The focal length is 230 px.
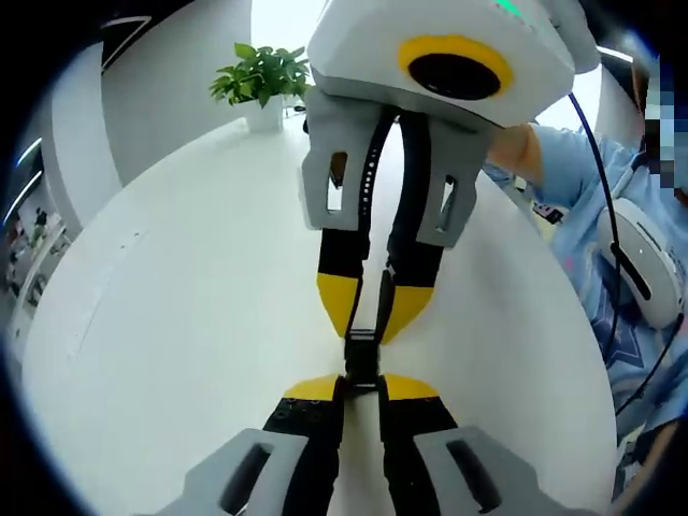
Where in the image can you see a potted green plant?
(261, 81)

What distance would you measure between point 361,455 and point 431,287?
9.8 cm

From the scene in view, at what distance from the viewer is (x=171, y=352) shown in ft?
0.405

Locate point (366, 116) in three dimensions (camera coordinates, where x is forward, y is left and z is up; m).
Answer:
(0.078, -0.005, 0.063)

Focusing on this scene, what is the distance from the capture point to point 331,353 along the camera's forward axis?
134 mm

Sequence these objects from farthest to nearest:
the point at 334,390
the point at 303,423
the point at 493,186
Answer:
the point at 493,186
the point at 334,390
the point at 303,423

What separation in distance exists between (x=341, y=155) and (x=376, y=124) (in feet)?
0.069

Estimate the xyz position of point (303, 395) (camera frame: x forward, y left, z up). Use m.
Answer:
(0.083, 0.021, -0.052)

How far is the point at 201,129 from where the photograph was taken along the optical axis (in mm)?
1421

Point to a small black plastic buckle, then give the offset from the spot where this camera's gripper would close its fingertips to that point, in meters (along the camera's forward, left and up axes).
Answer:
(362,358), offset (0.004, -0.007, -0.002)

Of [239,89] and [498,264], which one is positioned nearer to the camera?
[498,264]

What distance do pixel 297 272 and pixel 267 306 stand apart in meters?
0.039

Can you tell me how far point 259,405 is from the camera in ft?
0.353

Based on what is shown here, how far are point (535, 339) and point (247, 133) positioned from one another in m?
0.942

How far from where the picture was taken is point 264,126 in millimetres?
625

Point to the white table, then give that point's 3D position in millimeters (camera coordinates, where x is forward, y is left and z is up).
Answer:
(183,323), at (142, 138, -43)

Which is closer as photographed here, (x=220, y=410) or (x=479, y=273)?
(x=220, y=410)

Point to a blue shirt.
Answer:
(581,177)

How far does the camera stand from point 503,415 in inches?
3.82

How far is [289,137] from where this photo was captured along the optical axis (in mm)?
533

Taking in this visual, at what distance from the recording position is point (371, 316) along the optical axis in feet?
0.503
